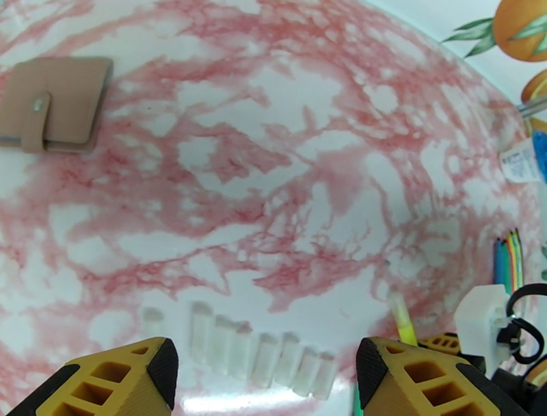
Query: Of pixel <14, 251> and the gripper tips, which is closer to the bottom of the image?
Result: The gripper tips are closer to the bottom edge than pixel <14, 251>.
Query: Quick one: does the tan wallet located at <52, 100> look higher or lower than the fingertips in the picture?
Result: The tan wallet located at <52, 100> is higher in the picture.
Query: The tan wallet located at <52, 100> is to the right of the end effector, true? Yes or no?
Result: No.
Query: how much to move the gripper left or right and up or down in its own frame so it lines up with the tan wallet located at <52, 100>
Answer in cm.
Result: To center the tan wallet located at <52, 100> on the tool axis, the gripper moves 16.4 centimetres left and 8.6 centimetres up.
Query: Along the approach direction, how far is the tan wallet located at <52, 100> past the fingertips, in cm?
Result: In the pointing direction, the distance still to close between the jaws and the tan wallet located at <52, 100> is 12.1 centimetres.
